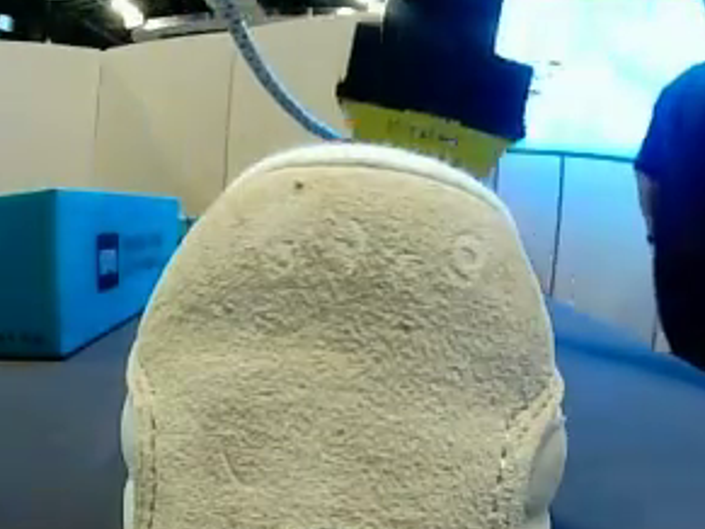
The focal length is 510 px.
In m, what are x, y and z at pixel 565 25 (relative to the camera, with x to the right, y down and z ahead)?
(0.746, -0.896, 1.593)

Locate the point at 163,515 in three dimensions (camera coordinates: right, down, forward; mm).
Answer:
(-24, 31, 56)

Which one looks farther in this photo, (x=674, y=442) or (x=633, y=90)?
(x=633, y=90)

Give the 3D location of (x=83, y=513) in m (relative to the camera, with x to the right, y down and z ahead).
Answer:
(-0.109, 0.094, 0.167)

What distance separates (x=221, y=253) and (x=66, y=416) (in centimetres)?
26.3

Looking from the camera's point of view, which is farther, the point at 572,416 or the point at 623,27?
the point at 623,27

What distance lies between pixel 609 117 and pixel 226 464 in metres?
1.810

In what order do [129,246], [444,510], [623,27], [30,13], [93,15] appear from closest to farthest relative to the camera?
[444,510] < [129,246] < [623,27] < [30,13] < [93,15]

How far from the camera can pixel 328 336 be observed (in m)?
0.062

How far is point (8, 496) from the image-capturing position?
16.9 cm

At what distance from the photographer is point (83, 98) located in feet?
8.114

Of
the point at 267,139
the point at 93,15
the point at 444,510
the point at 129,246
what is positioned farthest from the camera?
the point at 93,15

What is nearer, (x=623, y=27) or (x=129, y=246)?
(x=129, y=246)

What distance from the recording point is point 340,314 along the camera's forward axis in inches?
2.46

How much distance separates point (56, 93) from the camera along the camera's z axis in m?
2.319

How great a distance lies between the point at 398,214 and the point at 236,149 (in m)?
2.457

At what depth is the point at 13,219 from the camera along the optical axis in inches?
13.82

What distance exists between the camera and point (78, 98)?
2443mm

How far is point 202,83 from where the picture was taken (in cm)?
240.6

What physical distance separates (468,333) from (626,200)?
234.8 centimetres

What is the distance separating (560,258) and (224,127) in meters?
1.668

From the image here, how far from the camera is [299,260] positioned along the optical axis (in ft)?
0.209

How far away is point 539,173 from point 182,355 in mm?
2259
